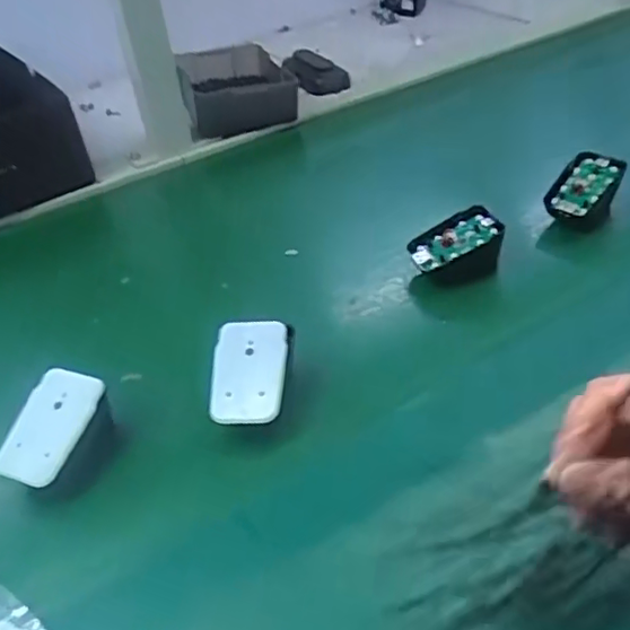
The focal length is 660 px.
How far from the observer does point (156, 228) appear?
67.9 centimetres

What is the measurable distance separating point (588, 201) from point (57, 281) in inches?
19.07

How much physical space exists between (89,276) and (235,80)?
319mm

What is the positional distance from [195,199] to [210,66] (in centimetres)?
21.4

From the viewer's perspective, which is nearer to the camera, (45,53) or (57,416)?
(57,416)

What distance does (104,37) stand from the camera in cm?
79.9

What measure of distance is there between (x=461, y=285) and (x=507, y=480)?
0.545 feet

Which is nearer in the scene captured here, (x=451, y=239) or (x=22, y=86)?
(x=451, y=239)

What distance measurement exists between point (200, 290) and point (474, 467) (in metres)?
0.412

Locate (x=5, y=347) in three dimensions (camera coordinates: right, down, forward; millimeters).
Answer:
(-302, 31, 645)

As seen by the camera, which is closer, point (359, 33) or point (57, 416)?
point (57, 416)

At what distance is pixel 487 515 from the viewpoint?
1.246ft

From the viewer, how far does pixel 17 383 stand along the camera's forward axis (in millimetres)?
664

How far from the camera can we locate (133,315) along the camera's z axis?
27.16 inches

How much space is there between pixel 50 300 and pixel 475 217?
0.407m

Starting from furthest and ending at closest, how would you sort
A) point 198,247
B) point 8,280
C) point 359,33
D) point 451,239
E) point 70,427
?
point 359,33 → point 198,247 → point 8,280 → point 451,239 → point 70,427

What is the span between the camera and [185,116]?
686 mm

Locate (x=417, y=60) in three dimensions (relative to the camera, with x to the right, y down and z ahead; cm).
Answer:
(14.3, -35.6, 92.6)

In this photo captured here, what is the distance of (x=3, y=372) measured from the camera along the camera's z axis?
65.5 cm

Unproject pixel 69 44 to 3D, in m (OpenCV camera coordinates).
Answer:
(-0.303, -0.334, 0.819)

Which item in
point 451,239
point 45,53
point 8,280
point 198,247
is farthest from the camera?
point 45,53

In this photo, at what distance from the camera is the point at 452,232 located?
0.507 metres

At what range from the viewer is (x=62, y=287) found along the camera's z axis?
25.31 inches
